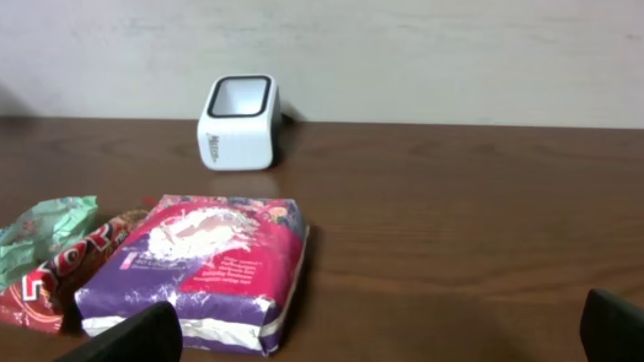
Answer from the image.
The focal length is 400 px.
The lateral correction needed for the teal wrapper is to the left.
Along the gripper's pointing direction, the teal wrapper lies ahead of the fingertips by 9.0 inches.
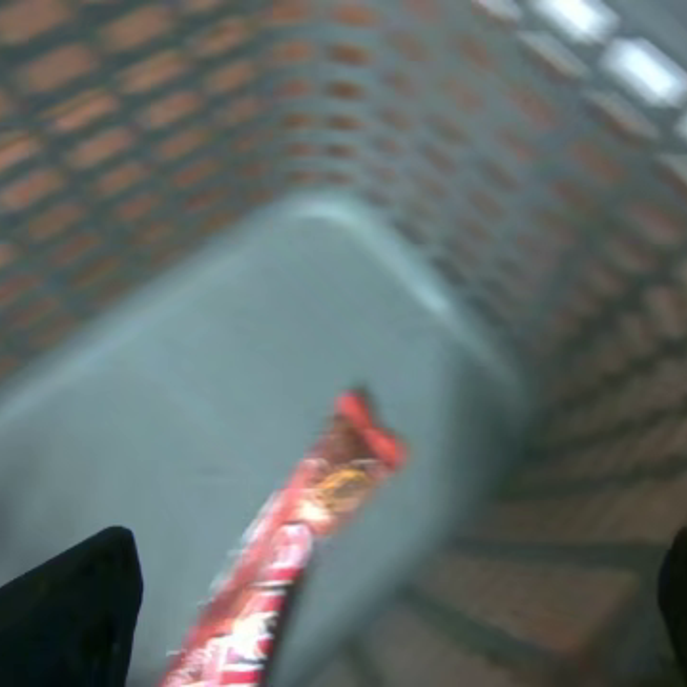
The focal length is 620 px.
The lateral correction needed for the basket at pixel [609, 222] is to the right.
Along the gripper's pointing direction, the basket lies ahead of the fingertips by 7.5 inches.
